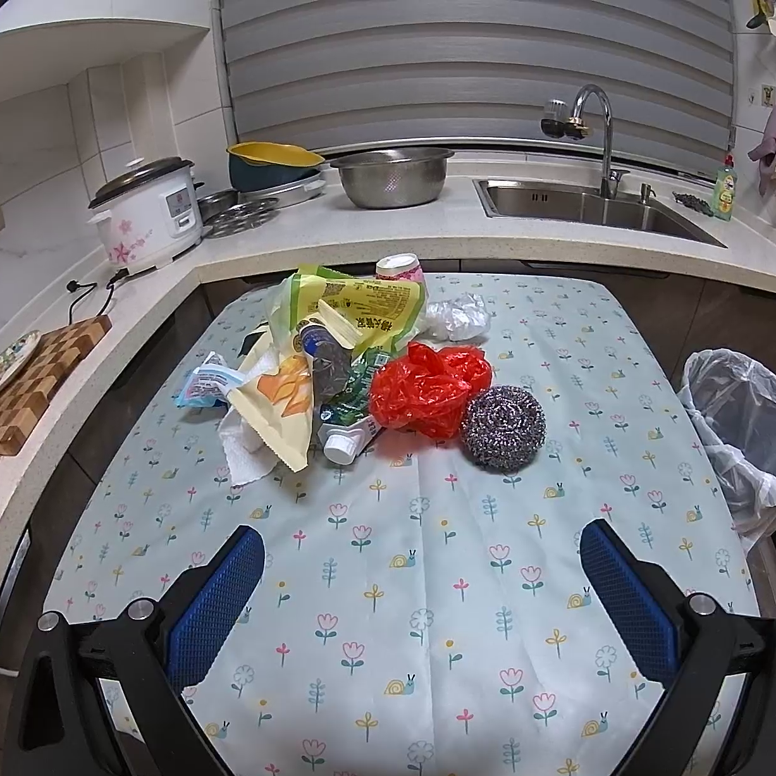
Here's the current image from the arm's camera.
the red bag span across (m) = 0.085
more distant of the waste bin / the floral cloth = waste bin
